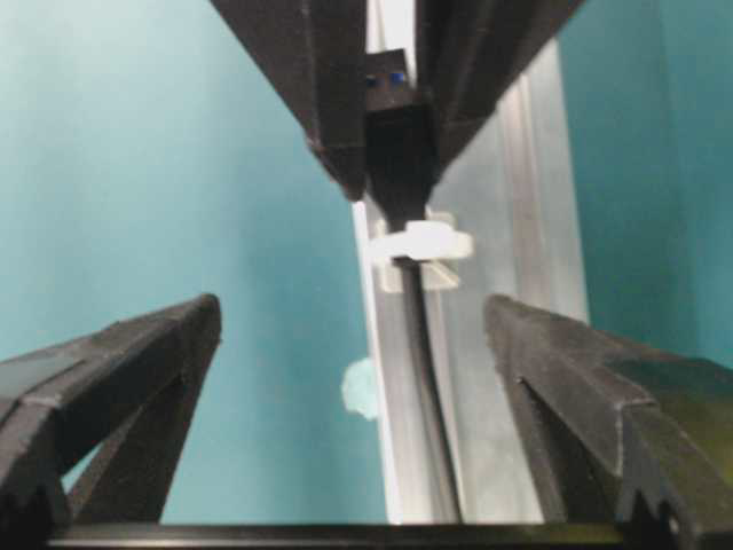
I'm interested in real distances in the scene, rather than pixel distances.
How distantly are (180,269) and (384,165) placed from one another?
0.092 meters

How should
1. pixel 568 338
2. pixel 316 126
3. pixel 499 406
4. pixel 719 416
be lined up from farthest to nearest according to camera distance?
pixel 499 406, pixel 316 126, pixel 568 338, pixel 719 416

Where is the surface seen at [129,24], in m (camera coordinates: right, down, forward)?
(-0.071, -0.079, 0.226)

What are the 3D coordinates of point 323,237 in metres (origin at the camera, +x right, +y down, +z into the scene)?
(-0.012, -0.015, 0.230)

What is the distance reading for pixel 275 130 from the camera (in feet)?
0.751

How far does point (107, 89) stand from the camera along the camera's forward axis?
226mm

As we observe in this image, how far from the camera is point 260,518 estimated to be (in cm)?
22.9

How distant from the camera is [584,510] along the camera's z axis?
11.5cm

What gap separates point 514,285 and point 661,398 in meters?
0.130

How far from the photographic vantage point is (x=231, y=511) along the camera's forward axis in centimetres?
22.8

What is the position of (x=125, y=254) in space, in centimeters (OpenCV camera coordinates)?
(-7.2, -0.9, 22.7)

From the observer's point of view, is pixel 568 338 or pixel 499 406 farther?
pixel 499 406

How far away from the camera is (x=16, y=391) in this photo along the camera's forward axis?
88 millimetres

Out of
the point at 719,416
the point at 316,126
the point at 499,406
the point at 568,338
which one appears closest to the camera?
the point at 719,416

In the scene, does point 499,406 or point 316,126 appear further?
point 499,406

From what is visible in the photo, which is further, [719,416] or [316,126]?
[316,126]

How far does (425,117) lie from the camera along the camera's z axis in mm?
156

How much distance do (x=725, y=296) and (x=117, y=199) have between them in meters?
0.193

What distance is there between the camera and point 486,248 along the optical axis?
0.219 m

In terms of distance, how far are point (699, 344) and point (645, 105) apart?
0.254ft

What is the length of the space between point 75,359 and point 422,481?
0.137 meters

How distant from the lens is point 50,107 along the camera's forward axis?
0.225 metres

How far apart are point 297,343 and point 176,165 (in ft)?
0.215
